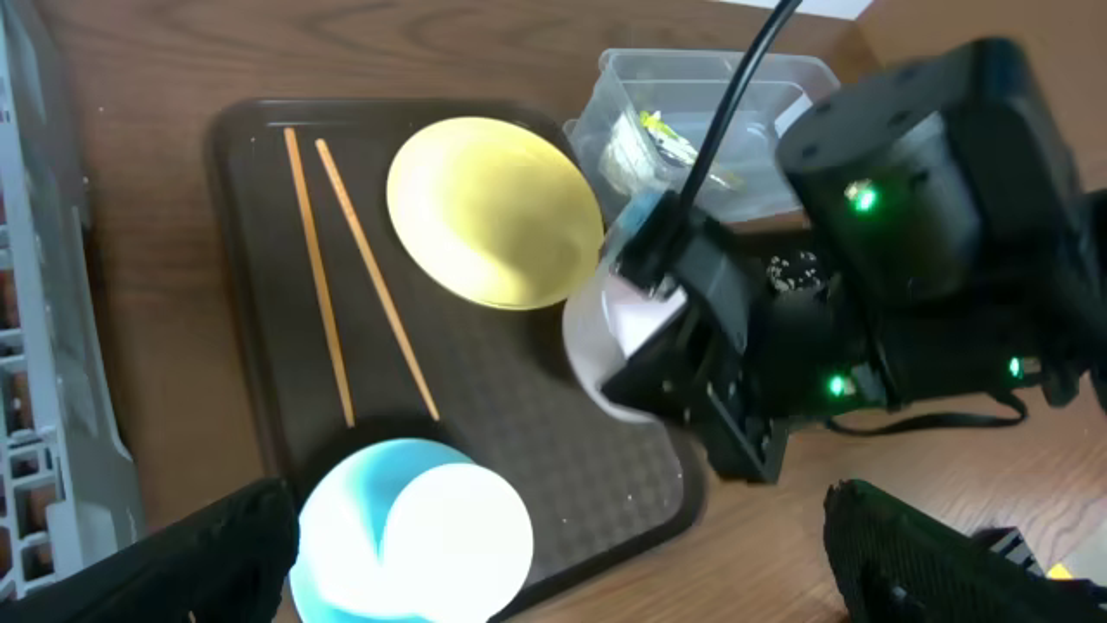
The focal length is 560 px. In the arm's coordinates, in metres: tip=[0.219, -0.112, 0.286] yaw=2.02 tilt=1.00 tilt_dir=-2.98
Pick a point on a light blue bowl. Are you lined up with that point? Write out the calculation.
Light blue bowl: pixel (358, 490)
Where the gripper would land if it went straight down: (378, 570)
Offset right in the picture ≈ -0.011 m
Offset up in the picture ≈ 0.044 m
Picture right, in the arm's axes = (cos(yaw), sin(yaw)) = (cos(2.02), sin(2.02)) = (-0.434, 0.901)
Picture up, in the arm's axes = (-sin(yaw), cos(yaw)) = (-0.901, -0.434)
Move = offset right · picture right + offset up · picture up = -0.011 · (-0.434, 0.901) + 0.044 · (-0.901, -0.434) = (-0.035, -0.029) m
Goal = tip + move = (0.219, -0.112) + (-0.035, -0.029) = (0.184, -0.141) m
Distance to move = √((-0.035)² + (-0.029)²) = 0.045 m
Lined up (within 0.02 m)? 0.045 ≥ 0.02, so no
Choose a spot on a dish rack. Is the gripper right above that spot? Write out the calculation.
Dish rack: pixel (71, 504)
Where the gripper would land if it went straight down: (378, 570)
Offset right in the picture ≈ -0.123 m
Offset up in the picture ≈ 0.019 m
Picture right, in the arm's axes = (cos(yaw), sin(yaw)) = (cos(2.02), sin(2.02)) = (-0.434, 0.901)
Picture up, in the arm's axes = (-sin(yaw), cos(yaw)) = (-0.901, -0.434)
Move = offset right · picture right + offset up · picture up = -0.123 · (-0.434, 0.901) + 0.019 · (-0.901, -0.434) = (0.036, -0.119) m
Goal = tip + move = (0.219, -0.112) + (0.036, -0.119) = (0.255, -0.231) m
Distance to move = √(0.036² + (-0.119)²) = 0.124 m
Lined up (within 0.02 m)? 0.124 ≥ 0.02, so no
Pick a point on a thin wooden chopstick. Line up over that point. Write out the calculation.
Thin wooden chopstick: pixel (320, 144)
Where the gripper would land if it went straight down: (378, 570)
Offset right in the picture ≈ -0.080 m
Offset up in the picture ≈ 0.307 m
Picture right, in the arm's axes = (cos(yaw), sin(yaw)) = (cos(2.02), sin(2.02)) = (-0.434, 0.901)
Picture up, in the arm's axes = (-sin(yaw), cos(yaw)) = (-0.901, -0.434)
Move = offset right · picture right + offset up · picture up = -0.080 · (-0.434, 0.901) + 0.307 · (-0.901, -0.434) = (-0.242, -0.205) m
Goal = tip + move = (0.219, -0.112) + (-0.242, -0.205) = (-0.023, -0.317) m
Distance to move = √((-0.242)² + (-0.205)²) = 0.317 m
Lined up already (within 0.02 m)? 0.317 ≥ 0.02, so no
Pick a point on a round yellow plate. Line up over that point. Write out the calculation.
Round yellow plate: pixel (493, 210)
Where the gripper would land if it went straight down: (378, 570)
Offset right in the picture ≈ 0.064 m
Offset up in the picture ≈ 0.284 m
Picture right, in the arm's axes = (cos(yaw), sin(yaw)) = (cos(2.02), sin(2.02)) = (-0.434, 0.901)
Picture up, in the arm's axes = (-sin(yaw), cos(yaw)) = (-0.901, -0.434)
Move = offset right · picture right + offset up · picture up = 0.064 · (-0.434, 0.901) + 0.284 · (-0.901, -0.434) = (-0.284, -0.066) m
Goal = tip + move = (0.219, -0.112) + (-0.284, -0.066) = (-0.065, -0.178) m
Distance to move = √((-0.284)² + (-0.066)²) = 0.292 m
Lined up already (within 0.02 m)? 0.292 ≥ 0.02, so no
